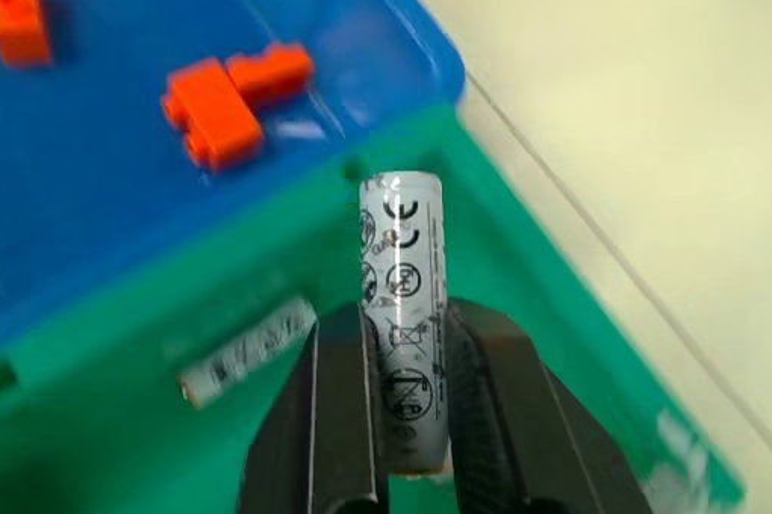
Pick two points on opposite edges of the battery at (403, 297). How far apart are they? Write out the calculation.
Physical span ≈ 4.5 cm
Opposite edges: (401, 172), (407, 473)
Apparent span = sqrt((407 - 401)^2 + (473 - 172)^2) = 301 px
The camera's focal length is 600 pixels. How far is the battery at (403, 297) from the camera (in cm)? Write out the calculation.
Depth = focal length * physical span / apparent span = 600 * 4.5 / 301 = 9.0 cm
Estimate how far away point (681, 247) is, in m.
0.244
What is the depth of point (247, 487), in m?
0.061
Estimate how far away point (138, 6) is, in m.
0.221
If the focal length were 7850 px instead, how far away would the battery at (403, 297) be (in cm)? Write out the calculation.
Depth = focal length * physical span / apparent span = 7850 * 4.5 / 301 = 117.4 cm
